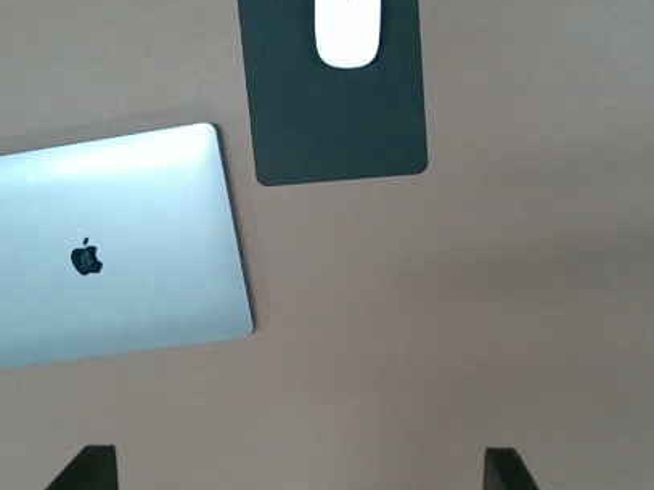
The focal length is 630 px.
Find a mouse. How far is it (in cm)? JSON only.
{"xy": [346, 0], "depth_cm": 54.5}
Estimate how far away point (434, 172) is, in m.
0.595
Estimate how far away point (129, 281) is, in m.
0.618
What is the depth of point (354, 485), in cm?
66.2
